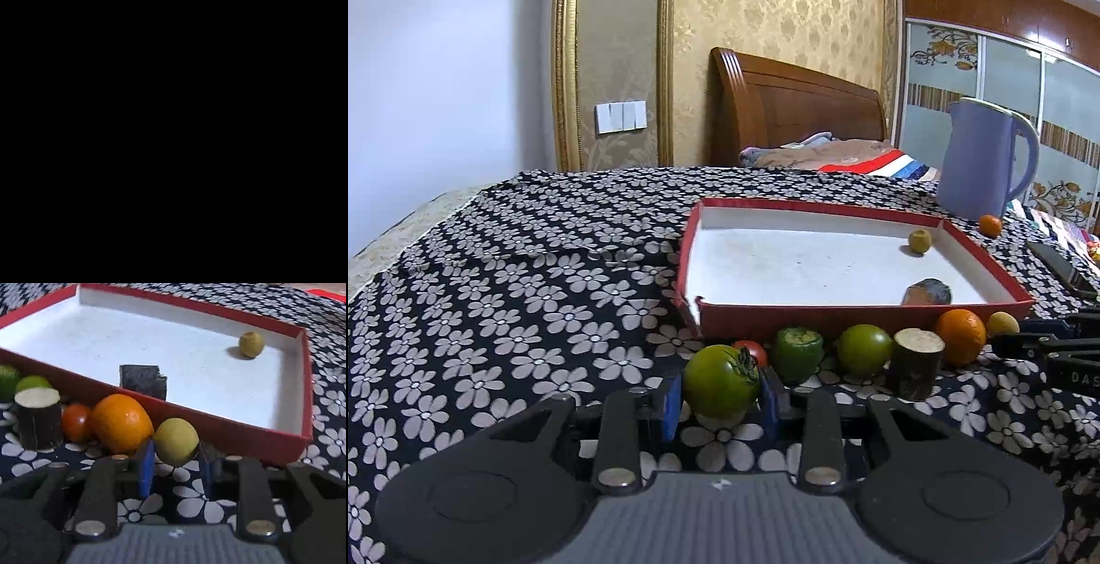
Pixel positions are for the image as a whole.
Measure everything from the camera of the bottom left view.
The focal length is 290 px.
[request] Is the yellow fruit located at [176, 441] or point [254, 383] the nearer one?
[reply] the yellow fruit located at [176, 441]
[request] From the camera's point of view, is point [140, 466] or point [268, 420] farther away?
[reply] point [268, 420]
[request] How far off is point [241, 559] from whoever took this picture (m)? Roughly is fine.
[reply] 0.05 m
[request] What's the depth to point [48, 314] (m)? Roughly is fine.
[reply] 0.34 m
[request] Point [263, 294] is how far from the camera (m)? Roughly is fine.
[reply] 0.51 m
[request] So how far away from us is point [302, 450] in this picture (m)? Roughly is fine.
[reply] 0.18 m
